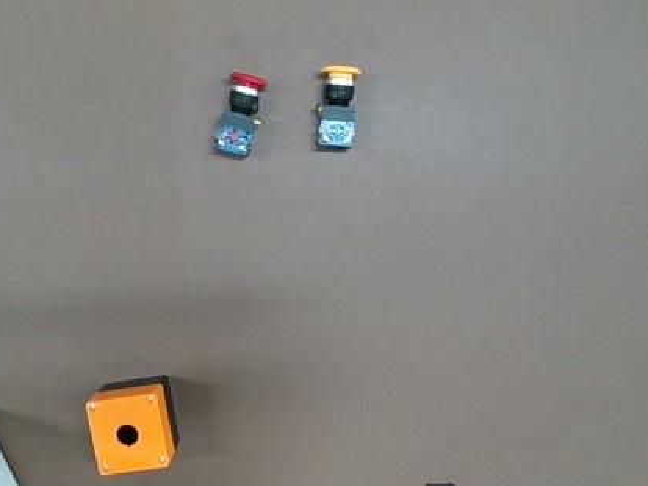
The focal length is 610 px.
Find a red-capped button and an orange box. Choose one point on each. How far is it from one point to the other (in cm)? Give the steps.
Red-capped button: pixel (243, 79), depth: about 58.9 cm
Orange box: pixel (132, 414), depth: about 60.0 cm
Offset in the image plane: about 34.7 cm
Depth offset = 60.0 - 58.9 = 1.1 cm
Total distance = sqrt(offset in the image plane^2 + depth offset^2) = sqrt(34.7^2 + 1.1^2) = 34.7 cm
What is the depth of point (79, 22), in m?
0.607
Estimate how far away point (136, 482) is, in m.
0.675
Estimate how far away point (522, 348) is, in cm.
65.2
